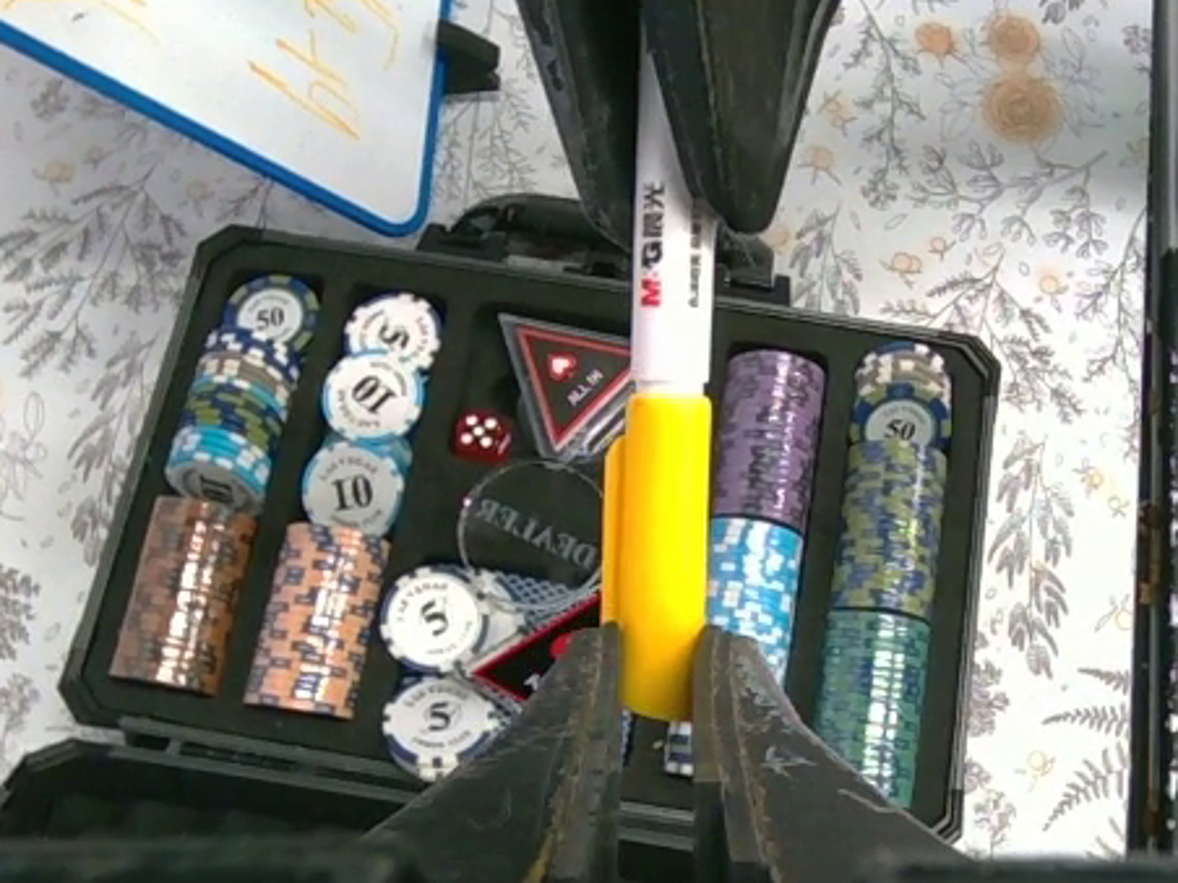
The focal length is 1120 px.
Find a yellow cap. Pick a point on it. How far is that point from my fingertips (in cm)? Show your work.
Where the fingertips would meet: at (671, 661), depth ≈ 14.9 cm
Yellow cap: at (663, 454), depth ≈ 14.1 cm
Ahead = object depth − fingertip depth = 14.1 − 14.9 = -0.8 cm
Right of the fingertips ≈ -0.1 cm
Down from the fingertips ≈ -2.7 cm
Straight-line distance = √(ahead² + right² + down²) = √((-0.8)² + (-0.1)² + (-2.7)²) = 2.8 cm
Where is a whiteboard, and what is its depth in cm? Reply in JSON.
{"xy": [233, 1], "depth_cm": 43.8}
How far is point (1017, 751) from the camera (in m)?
0.463
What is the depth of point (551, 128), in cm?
54.1
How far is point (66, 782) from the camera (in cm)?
39.7
